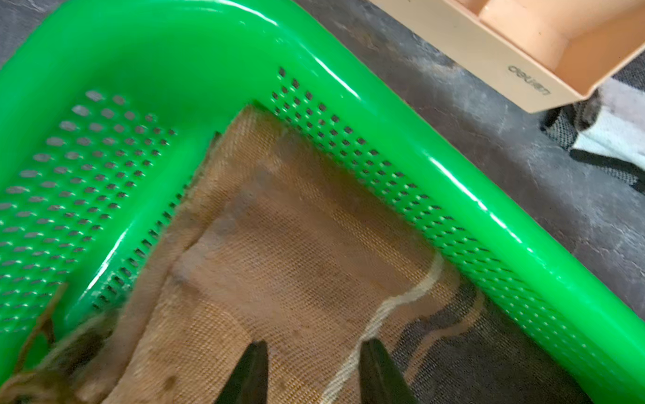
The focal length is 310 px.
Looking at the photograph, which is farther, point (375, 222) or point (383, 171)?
point (375, 222)

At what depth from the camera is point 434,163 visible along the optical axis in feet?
0.420

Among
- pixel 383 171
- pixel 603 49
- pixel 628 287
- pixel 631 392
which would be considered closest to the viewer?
pixel 383 171

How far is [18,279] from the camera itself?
16.8 centimetres

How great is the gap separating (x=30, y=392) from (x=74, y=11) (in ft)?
0.535

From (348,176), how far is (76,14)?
13.9 cm

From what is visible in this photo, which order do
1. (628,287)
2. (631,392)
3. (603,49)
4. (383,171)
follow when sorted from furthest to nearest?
(628,287), (603,49), (631,392), (383,171)

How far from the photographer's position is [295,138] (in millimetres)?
176

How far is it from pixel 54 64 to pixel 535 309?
239 millimetres

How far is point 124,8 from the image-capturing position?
0.115 metres

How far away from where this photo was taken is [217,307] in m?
0.167

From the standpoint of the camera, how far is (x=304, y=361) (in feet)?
0.582

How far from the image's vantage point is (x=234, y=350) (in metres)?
0.166

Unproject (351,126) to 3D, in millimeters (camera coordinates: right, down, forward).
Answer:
(12, -31, 137)

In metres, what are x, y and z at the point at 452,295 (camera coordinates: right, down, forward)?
(0.077, 0.051, 0.194)

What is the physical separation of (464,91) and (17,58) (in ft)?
0.836

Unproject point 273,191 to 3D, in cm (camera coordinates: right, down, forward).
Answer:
(-2.8, -0.6, 17.6)

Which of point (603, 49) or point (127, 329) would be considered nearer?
point (127, 329)

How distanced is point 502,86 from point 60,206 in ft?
0.936

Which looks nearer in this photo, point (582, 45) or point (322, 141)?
point (322, 141)

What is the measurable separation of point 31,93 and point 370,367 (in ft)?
0.486

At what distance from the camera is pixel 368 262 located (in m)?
0.186

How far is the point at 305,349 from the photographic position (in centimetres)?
17.8
